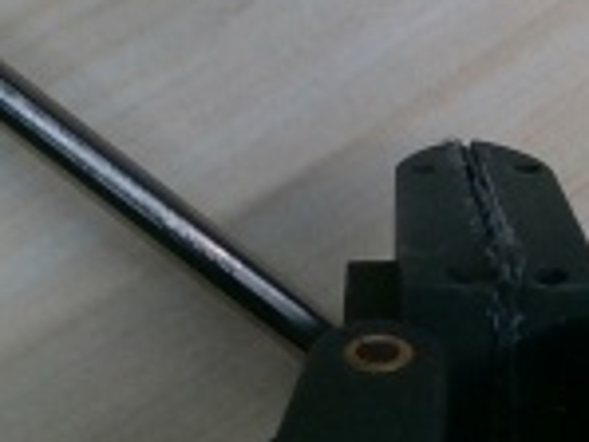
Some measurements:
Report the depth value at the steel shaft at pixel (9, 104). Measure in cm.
About 12.1 cm
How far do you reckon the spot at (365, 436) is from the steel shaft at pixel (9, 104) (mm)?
About 80 mm
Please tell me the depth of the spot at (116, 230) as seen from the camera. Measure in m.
About 0.126 m
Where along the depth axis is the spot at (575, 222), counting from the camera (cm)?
About 8.5 cm
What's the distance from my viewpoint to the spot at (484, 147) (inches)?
About 3.9 in
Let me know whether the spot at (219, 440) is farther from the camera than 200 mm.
Nope
